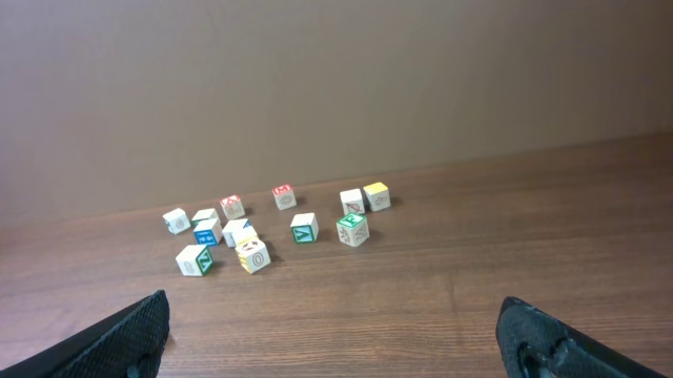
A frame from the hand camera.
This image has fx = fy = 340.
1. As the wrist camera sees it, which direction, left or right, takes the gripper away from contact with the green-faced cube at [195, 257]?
right
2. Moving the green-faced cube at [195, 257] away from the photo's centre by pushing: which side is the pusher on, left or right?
right
